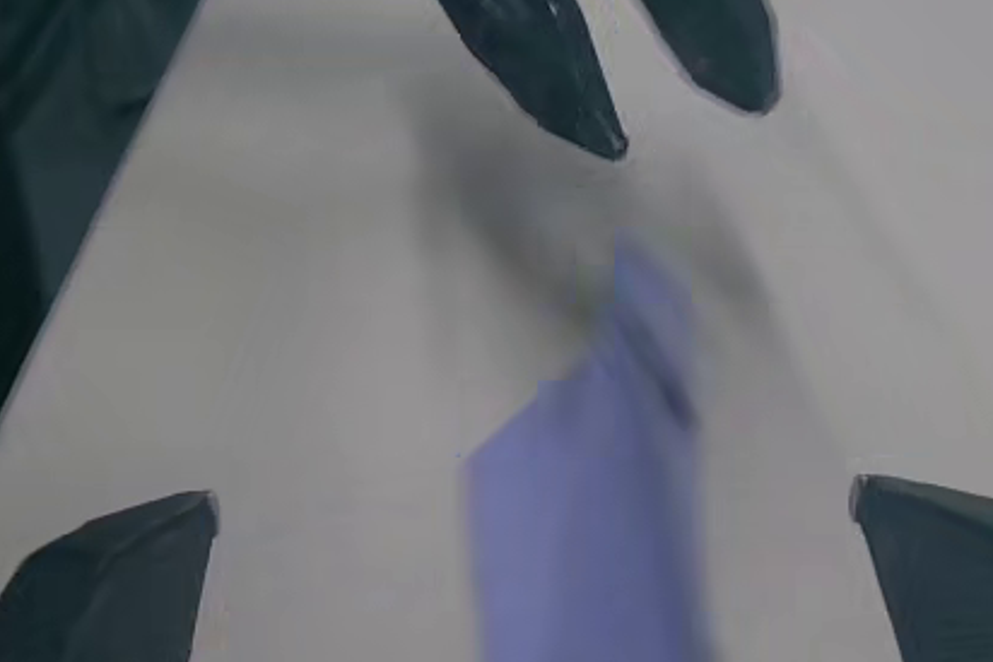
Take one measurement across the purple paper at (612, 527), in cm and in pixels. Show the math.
True size ≈ 4.7 cm
Edges: (470, 535), (694, 524)
Size in pixels = sqrt((694 - 470)^2 + (535 - 524)^2) = 224 px
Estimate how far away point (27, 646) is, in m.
0.07
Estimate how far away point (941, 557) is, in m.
0.09
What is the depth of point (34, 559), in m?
0.08
